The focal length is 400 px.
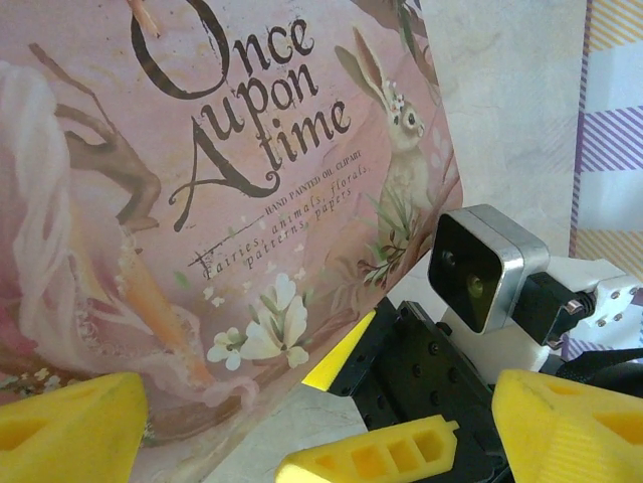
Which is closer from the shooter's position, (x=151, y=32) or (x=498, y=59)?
(x=151, y=32)

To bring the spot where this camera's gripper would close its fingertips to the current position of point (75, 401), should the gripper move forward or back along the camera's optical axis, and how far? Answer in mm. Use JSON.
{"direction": "back", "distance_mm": 18}

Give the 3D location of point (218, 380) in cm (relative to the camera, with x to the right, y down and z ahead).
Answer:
(-2.9, 4.1, 11.6)

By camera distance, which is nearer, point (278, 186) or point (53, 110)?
point (53, 110)

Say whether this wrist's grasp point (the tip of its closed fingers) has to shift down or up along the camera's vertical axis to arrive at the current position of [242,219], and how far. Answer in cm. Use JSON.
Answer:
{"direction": "up", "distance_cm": 4.2}

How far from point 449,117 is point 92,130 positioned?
30.4 cm

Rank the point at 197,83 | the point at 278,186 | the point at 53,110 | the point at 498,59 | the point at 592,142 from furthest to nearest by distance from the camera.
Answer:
the point at 592,142 → the point at 498,59 → the point at 278,186 → the point at 197,83 → the point at 53,110

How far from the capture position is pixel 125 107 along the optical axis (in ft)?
0.302

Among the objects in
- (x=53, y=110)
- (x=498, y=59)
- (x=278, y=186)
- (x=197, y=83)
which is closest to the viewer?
(x=53, y=110)

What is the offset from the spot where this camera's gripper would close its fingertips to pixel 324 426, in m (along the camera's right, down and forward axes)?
(0.005, 0.089, 0.174)

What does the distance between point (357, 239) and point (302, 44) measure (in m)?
0.069

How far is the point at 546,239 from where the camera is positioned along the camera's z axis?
49.2 centimetres

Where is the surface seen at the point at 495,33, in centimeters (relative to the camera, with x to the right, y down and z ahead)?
(17.2, -19.9, 37.2)

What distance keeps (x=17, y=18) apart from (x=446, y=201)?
0.166 meters

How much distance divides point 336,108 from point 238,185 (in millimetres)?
47

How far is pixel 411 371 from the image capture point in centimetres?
19.0

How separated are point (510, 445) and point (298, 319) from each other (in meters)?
0.071

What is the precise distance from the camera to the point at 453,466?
137 millimetres

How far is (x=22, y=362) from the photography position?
3.29 inches

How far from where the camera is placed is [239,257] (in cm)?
11.8

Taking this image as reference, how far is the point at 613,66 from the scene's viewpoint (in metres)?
0.564

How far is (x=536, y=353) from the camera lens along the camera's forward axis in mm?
154

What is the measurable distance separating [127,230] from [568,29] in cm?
59.4

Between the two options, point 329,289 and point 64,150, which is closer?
point 64,150

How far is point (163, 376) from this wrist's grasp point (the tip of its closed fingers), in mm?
43

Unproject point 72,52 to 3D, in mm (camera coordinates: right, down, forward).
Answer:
(-53, -41, 85)

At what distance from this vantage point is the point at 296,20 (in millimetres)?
122
